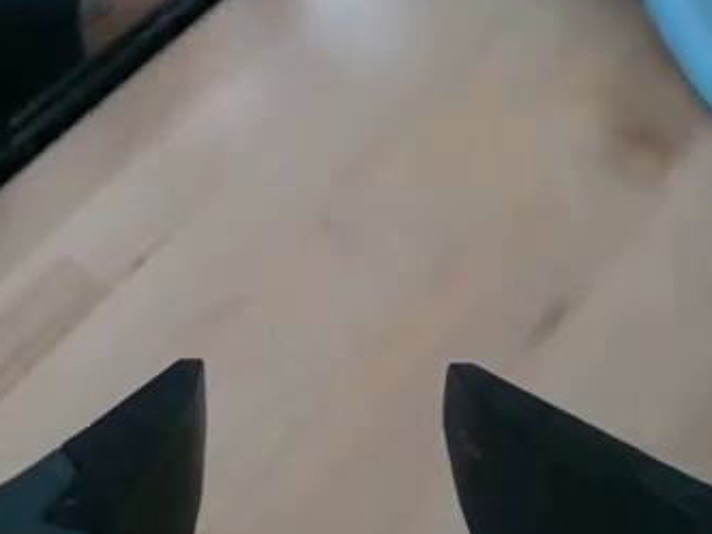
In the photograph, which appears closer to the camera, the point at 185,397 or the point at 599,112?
the point at 185,397

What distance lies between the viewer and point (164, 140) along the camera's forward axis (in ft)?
1.014

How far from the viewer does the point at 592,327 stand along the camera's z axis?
0.231m

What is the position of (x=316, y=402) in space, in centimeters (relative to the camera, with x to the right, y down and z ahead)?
(-1.3, 4.4, 22.4)

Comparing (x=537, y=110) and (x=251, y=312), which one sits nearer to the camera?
(x=251, y=312)

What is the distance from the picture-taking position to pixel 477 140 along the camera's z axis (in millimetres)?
286

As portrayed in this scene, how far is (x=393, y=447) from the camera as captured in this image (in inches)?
8.37

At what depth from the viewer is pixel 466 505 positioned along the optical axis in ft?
0.330

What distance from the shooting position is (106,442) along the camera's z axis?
0.254 ft

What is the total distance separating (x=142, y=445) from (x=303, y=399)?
0.488ft

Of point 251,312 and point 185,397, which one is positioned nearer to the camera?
point 185,397

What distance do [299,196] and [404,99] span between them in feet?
0.215

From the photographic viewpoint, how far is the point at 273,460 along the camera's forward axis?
21.3cm

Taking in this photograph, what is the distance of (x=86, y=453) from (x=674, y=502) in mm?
61

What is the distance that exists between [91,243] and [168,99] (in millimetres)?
87

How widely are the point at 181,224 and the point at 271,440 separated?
103mm

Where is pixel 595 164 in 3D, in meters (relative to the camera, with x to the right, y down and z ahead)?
(0.086, -0.037, 0.271)

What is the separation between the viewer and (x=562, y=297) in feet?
0.783

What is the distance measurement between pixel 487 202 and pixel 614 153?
0.050 metres

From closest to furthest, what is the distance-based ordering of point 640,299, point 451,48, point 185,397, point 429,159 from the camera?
point 185,397, point 640,299, point 429,159, point 451,48

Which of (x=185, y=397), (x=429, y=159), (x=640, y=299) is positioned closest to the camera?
(x=185, y=397)

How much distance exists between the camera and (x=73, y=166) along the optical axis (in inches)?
12.03

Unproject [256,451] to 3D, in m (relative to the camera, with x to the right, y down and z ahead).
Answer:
(-0.032, 0.058, 0.216)
